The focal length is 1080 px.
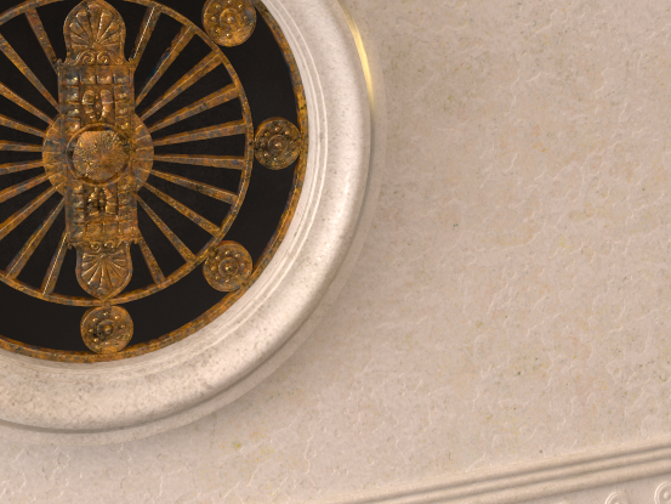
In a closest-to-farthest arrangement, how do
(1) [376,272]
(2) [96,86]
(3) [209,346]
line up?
(2) [96,86], (3) [209,346], (1) [376,272]

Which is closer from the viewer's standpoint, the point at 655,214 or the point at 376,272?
the point at 376,272

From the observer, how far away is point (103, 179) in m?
2.19

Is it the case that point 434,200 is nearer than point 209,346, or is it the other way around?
point 209,346

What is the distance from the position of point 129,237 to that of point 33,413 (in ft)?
1.32

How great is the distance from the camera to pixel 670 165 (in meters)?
2.70

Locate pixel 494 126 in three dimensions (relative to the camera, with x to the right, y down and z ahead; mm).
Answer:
(370, -291, 2491)

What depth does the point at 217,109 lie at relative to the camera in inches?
104

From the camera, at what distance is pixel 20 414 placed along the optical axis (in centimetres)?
220

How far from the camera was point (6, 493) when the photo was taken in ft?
7.60

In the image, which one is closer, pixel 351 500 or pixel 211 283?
pixel 211 283

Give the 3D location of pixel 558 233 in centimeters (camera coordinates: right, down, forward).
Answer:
(55, -5, 265)

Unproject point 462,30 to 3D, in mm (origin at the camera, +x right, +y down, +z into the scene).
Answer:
(281, -487, 2364)

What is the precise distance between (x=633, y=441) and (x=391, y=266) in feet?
2.91

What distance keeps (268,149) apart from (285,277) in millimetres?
279

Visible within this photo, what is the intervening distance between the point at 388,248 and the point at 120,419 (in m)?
0.71

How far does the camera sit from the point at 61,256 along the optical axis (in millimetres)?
2226

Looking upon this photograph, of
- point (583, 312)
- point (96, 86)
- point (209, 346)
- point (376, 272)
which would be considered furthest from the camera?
point (583, 312)

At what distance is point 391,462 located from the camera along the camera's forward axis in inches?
103

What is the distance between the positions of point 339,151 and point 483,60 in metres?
0.41

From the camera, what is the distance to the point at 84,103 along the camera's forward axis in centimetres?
212

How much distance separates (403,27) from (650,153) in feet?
2.54

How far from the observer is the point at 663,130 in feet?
8.71
